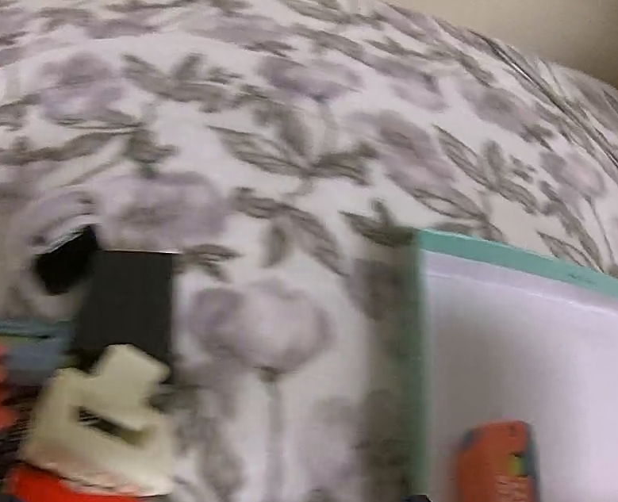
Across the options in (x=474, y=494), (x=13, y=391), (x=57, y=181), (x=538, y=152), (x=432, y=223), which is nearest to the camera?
(x=13, y=391)

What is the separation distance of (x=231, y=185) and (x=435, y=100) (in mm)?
180

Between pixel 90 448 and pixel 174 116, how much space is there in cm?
20.8

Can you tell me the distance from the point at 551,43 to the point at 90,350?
20.96 inches

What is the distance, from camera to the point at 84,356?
16.8cm

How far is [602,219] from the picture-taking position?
1.070 feet

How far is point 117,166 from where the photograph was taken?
0.255m

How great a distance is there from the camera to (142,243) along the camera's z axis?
0.758 ft

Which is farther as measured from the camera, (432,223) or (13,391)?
(432,223)

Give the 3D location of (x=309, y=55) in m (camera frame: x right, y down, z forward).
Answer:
(0.006, -0.146, 0.344)

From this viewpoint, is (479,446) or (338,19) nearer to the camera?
(479,446)

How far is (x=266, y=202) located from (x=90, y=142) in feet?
0.359

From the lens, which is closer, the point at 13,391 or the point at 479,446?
the point at 13,391

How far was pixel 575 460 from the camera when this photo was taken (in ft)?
0.702

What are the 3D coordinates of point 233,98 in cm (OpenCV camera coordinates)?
(-4.4, -9.9, 30.0)

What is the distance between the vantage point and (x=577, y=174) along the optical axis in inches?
13.63

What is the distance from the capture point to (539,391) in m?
0.230

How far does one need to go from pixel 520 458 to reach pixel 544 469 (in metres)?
0.037

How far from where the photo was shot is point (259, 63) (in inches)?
12.85

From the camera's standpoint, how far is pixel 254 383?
0.668 feet

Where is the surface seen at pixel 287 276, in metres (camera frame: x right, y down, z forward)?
(-0.010, 0.012, 0.236)

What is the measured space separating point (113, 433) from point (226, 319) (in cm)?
7.6

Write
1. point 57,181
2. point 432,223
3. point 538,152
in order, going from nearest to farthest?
point 57,181 < point 432,223 < point 538,152
